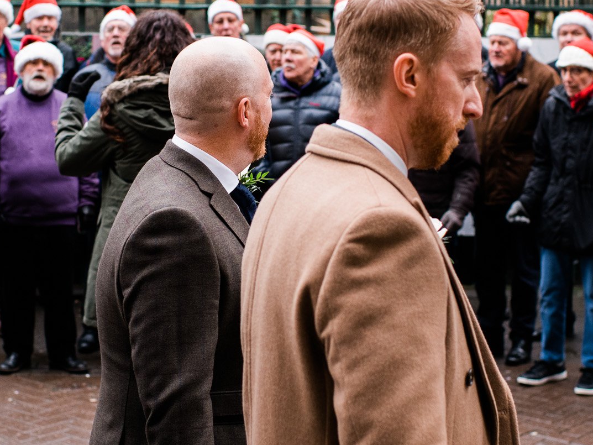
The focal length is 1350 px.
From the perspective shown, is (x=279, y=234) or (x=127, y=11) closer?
(x=279, y=234)

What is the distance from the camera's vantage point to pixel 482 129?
8847 mm

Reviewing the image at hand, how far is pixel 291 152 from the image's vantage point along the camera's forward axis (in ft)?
26.4

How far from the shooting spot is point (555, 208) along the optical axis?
8.09m

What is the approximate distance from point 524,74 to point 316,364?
685cm

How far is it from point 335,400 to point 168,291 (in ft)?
3.05

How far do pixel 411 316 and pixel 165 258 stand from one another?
983 mm

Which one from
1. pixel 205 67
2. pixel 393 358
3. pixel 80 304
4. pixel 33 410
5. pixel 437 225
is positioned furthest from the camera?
pixel 80 304

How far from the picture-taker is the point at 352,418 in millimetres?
2074

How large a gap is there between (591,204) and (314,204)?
19.7 feet

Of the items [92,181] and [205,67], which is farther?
[92,181]

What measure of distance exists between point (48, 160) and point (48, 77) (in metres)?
0.52

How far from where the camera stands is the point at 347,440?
6.86ft

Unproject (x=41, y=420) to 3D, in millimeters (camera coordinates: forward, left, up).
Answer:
(7151, 1361, -1060)

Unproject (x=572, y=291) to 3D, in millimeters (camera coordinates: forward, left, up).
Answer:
(9210, -1834, -460)

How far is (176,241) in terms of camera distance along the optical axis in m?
2.98

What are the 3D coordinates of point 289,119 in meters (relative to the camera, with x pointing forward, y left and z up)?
(8.03, 0.04, 0.61)

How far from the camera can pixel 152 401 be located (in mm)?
2918

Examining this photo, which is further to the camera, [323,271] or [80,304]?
[80,304]

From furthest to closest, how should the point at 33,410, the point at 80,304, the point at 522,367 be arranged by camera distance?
the point at 80,304, the point at 522,367, the point at 33,410

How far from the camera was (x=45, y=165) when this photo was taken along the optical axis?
804 centimetres

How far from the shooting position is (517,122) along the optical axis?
8.74 m

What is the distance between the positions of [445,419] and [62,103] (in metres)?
6.04
